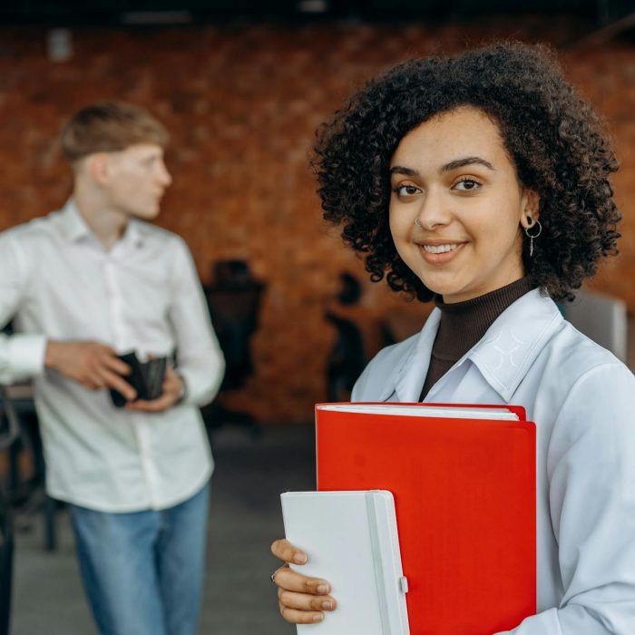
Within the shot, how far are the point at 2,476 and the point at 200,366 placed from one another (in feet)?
12.0

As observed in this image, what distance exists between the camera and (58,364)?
2.07 m

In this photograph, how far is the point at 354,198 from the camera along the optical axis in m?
1.35

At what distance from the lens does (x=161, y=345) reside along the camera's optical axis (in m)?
2.33

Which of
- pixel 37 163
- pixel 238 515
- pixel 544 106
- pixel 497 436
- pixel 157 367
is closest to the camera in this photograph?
pixel 497 436

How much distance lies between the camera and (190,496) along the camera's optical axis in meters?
2.29

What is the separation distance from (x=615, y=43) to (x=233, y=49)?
309cm

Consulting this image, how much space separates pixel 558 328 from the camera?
1.04 meters

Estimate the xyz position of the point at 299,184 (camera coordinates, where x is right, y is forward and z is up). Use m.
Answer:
(-0.15, 6.95, 1.09)

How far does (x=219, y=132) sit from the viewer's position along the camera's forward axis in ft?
22.6

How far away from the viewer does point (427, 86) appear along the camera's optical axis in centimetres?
114

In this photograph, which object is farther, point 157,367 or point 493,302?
point 157,367

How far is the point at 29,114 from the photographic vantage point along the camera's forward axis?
6730mm

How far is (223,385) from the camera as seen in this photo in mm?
5891

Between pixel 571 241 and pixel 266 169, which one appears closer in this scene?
pixel 571 241

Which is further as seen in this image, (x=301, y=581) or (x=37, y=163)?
(x=37, y=163)

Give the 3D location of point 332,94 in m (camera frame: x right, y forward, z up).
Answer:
(0.12, 6.89, 1.81)

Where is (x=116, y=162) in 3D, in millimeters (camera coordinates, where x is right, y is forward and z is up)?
(-538, 2266, 414)

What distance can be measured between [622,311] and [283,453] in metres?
4.08

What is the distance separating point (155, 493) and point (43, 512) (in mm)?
2652

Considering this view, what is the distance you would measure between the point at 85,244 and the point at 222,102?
4867 mm

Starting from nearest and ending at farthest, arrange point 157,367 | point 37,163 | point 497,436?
point 497,436 < point 157,367 < point 37,163

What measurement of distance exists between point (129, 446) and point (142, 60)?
5.24 metres
